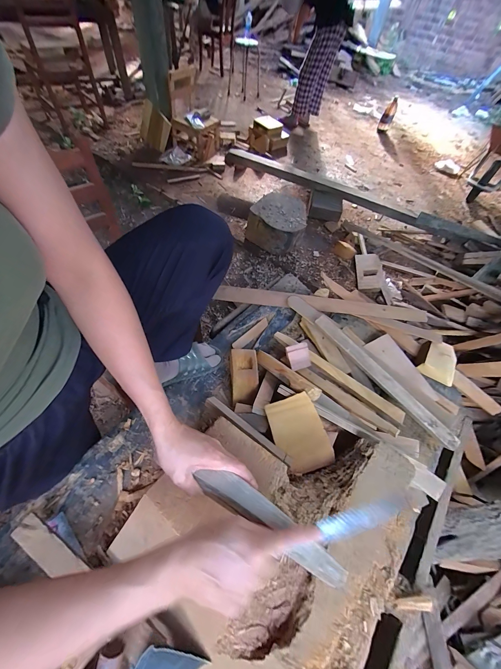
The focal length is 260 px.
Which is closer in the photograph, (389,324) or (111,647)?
(111,647)

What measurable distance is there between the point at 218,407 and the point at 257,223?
1413 millimetres

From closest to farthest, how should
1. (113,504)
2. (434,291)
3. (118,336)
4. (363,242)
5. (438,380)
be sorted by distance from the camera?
(118,336) < (113,504) < (438,380) < (434,291) < (363,242)

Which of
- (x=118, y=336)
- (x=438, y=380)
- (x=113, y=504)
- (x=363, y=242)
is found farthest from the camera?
(x=363, y=242)

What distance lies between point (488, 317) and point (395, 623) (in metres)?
1.442

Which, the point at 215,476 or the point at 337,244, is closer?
the point at 215,476

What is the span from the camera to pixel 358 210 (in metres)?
2.167

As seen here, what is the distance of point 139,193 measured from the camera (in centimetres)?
199.6

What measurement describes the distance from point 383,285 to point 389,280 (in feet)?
0.459

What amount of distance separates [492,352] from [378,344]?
0.968 m

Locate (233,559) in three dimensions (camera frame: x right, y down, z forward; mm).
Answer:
(-18, 242, 283)

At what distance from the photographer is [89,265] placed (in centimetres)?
27.7

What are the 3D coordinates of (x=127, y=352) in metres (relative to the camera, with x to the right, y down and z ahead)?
(-0.149, 0.021, 0.318)

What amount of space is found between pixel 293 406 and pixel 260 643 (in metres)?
0.342

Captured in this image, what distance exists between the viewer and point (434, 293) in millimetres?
1681

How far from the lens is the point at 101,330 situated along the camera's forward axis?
309mm

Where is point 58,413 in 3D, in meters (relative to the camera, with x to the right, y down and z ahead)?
(-0.248, 0.102, 0.340)

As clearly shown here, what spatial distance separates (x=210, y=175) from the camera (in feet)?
7.211

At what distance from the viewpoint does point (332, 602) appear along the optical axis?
364 millimetres

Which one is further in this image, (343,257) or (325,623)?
(343,257)

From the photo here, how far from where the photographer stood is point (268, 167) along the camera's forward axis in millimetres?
2145

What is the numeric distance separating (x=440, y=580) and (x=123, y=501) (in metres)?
1.132

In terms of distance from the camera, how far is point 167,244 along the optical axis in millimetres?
401
